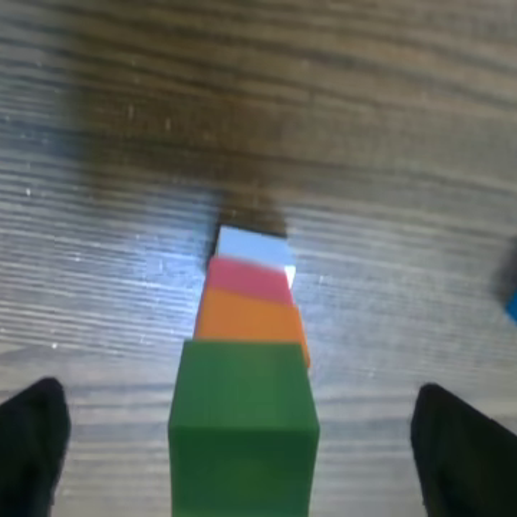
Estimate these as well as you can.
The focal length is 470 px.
Input: Please report the distance between the lens and the green cube @ (243, 428). Measure in centimeters. No need to be exact.
Output: 8
